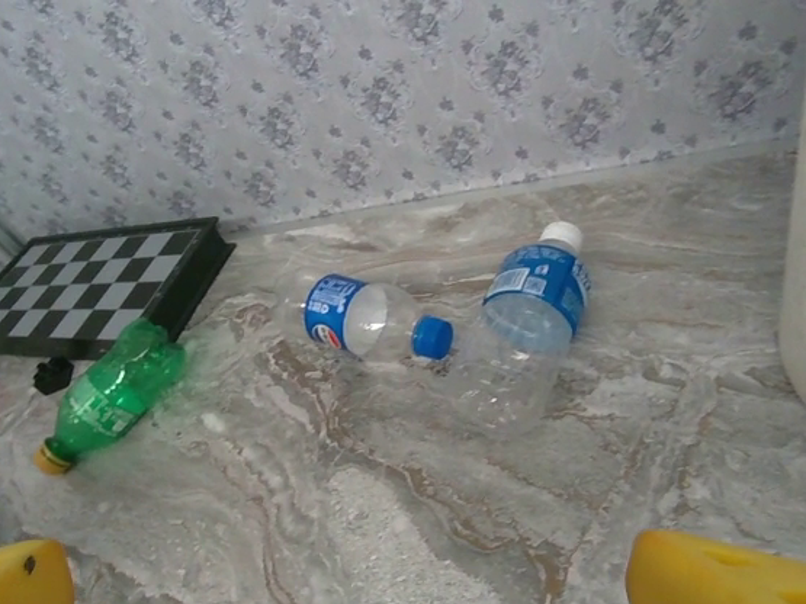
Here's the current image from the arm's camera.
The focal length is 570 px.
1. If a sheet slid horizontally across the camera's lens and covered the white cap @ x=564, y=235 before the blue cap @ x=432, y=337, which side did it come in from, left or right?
Right
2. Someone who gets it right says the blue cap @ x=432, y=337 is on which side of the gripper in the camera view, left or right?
Right
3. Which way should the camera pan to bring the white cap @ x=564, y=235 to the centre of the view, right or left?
Right
